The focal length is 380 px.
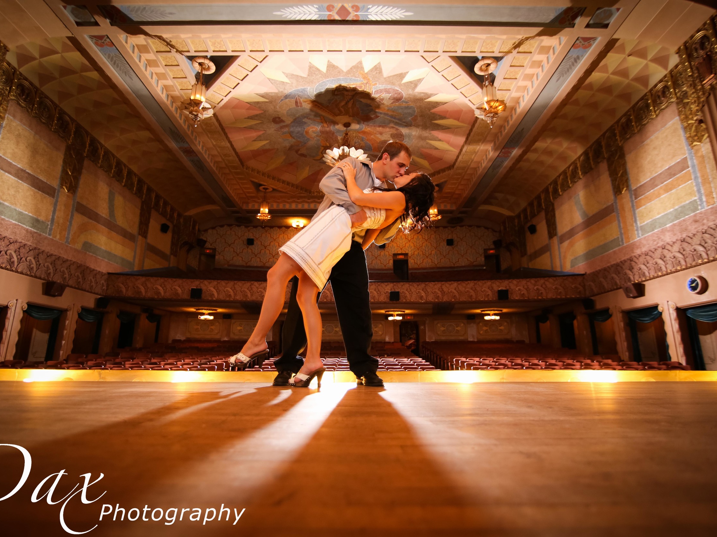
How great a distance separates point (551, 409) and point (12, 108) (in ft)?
34.0

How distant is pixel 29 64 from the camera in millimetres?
7490

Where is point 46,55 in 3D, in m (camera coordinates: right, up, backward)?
(-6.10, 4.17, -7.43)

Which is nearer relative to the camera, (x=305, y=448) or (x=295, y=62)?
(x=305, y=448)

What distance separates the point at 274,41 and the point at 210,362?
6417 mm

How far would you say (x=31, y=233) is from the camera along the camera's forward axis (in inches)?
310

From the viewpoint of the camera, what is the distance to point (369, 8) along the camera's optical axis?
6276mm

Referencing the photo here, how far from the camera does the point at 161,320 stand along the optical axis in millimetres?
14041

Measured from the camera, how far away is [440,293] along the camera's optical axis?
1189 cm

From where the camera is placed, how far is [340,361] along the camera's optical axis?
7.15 meters

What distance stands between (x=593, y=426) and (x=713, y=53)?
8.33 m

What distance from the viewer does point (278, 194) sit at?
46.7 ft

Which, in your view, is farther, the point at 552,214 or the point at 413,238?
the point at 413,238

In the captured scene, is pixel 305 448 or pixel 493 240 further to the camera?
pixel 493 240

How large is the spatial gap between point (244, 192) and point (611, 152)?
451 inches

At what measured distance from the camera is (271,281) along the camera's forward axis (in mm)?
1629

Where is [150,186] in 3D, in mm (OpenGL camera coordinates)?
(-6795, 2697, -12383)

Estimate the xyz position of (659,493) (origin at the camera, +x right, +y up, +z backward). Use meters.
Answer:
(0.24, -0.18, -0.30)

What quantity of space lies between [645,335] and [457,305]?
494 cm

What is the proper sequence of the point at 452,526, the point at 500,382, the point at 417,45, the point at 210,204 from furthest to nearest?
1. the point at 210,204
2. the point at 417,45
3. the point at 500,382
4. the point at 452,526

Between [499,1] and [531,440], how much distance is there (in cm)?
735

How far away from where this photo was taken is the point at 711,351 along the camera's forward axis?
25.1 ft

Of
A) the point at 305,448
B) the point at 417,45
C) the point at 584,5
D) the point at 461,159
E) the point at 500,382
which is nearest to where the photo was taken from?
the point at 305,448
